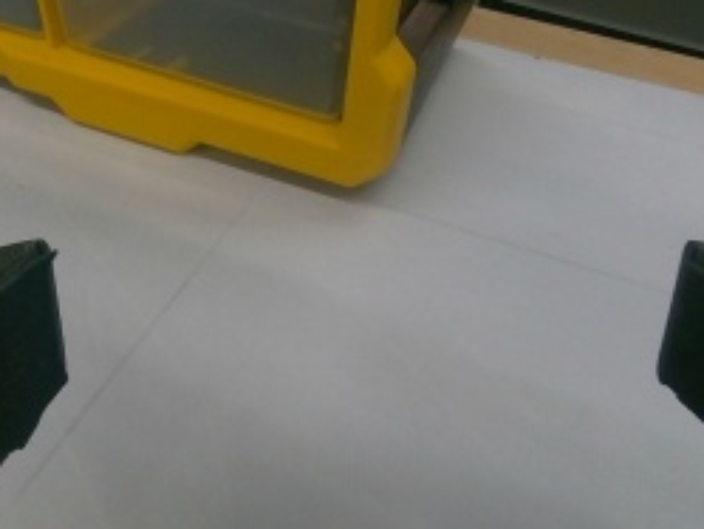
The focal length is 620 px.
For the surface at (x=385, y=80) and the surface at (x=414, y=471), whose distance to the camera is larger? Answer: the surface at (x=385, y=80)
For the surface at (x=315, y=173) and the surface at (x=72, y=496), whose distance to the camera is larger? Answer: the surface at (x=315, y=173)
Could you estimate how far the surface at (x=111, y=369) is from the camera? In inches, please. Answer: ~6.3 inches
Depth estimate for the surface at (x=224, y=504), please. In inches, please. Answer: ~5.5 inches
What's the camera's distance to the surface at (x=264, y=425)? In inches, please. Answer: ~6.1 inches
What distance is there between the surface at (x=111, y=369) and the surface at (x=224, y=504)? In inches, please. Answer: ~1.9 inches
